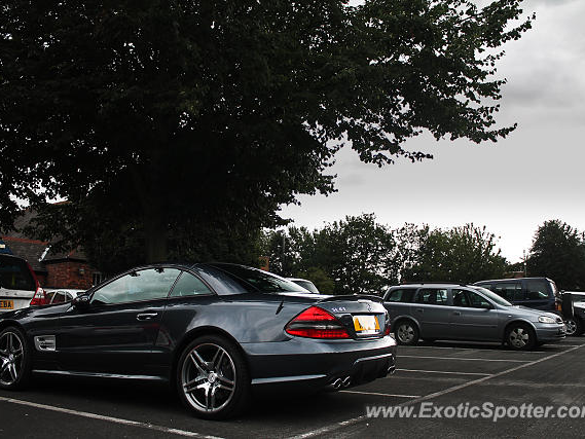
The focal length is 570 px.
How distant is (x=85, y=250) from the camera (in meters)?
35.5

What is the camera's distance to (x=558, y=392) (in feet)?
23.1

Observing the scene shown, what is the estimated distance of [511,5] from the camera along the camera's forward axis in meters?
14.2

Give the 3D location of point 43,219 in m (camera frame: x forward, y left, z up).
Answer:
(21.84, 9.57, 0.00)

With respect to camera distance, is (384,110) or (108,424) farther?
(384,110)

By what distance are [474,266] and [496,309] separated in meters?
51.8

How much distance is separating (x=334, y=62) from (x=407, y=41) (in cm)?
255

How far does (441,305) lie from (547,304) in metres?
4.09

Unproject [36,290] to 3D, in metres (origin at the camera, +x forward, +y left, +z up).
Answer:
(9.25, 4.17, -1.16)

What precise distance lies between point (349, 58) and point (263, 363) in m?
9.12

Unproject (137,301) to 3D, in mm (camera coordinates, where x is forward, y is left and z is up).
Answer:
(5890, 1606, -851)

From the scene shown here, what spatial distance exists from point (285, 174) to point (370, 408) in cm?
1222

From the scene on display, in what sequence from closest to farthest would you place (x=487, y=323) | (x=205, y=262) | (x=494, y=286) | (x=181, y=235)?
(x=205, y=262)
(x=487, y=323)
(x=494, y=286)
(x=181, y=235)

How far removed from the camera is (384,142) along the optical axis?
1455 cm

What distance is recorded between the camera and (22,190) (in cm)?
1720

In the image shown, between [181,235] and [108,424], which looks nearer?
[108,424]

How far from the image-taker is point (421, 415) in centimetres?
534

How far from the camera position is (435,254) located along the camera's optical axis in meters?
72.1

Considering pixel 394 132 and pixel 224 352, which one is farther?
pixel 394 132

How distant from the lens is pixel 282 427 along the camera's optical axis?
190 inches

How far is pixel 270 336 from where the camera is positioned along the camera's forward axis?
498 centimetres

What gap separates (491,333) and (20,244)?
45628mm

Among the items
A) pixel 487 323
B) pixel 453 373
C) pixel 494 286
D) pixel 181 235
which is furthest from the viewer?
pixel 181 235
